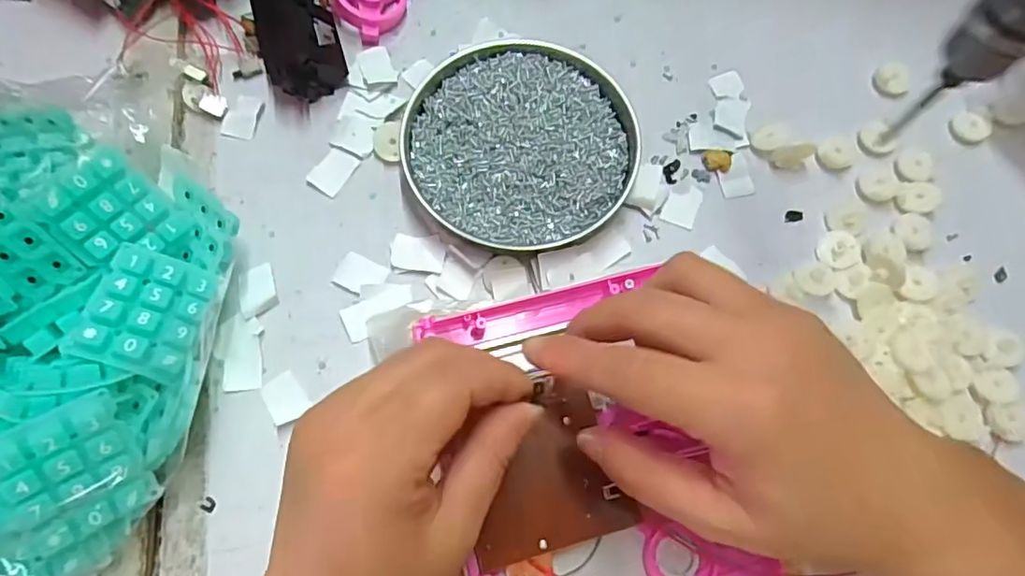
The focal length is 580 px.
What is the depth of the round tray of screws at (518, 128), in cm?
34.8
